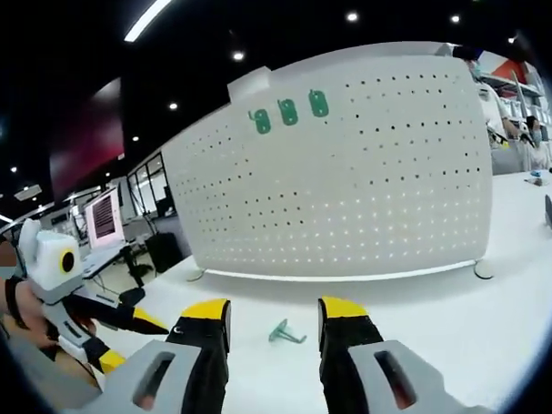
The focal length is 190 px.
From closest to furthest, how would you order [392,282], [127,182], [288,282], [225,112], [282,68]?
[392,282]
[225,112]
[288,282]
[282,68]
[127,182]

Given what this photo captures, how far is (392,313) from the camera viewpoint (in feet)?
0.697

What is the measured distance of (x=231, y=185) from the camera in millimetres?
378

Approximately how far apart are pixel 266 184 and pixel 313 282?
21.1 cm

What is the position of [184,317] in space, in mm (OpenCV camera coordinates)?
(-44, 53, 73)

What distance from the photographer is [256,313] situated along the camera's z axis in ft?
0.990

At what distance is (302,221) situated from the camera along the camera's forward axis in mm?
339

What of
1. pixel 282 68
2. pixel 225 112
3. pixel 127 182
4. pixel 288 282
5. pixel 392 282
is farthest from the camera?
pixel 127 182

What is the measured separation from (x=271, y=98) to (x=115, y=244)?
0.786m

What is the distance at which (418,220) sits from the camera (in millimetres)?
247

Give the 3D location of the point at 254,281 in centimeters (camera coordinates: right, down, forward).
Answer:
(-4.9, 17.0, 41.3)

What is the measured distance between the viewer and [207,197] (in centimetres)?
41.9

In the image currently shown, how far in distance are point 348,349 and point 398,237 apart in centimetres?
28.1

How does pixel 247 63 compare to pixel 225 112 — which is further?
pixel 247 63

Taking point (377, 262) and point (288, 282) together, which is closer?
point (377, 262)

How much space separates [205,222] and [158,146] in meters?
5.377

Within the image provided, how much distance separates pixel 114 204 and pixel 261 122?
2.306ft

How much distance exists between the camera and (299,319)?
26.4 centimetres

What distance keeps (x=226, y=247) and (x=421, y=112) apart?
1.547 feet

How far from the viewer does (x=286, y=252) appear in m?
0.369

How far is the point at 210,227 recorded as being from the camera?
0.440 m

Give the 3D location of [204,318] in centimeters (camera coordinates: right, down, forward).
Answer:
(-3.4, 5.3, 7.6)
